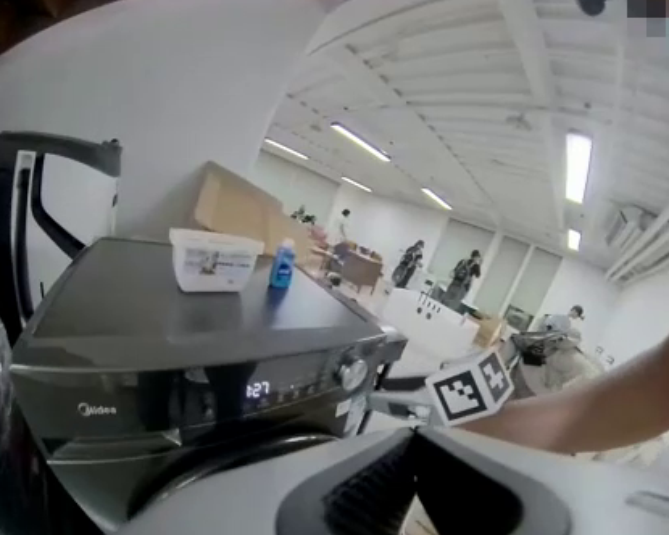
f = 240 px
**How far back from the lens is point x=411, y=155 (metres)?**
4.10 m.

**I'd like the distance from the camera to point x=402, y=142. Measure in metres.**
3.79 m.

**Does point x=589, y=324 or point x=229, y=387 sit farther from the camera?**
Point x=589, y=324.

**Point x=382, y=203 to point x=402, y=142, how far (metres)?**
1.78 m.

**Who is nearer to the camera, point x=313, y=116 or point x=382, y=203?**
Point x=313, y=116.

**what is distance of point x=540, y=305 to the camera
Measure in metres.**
3.48 m.

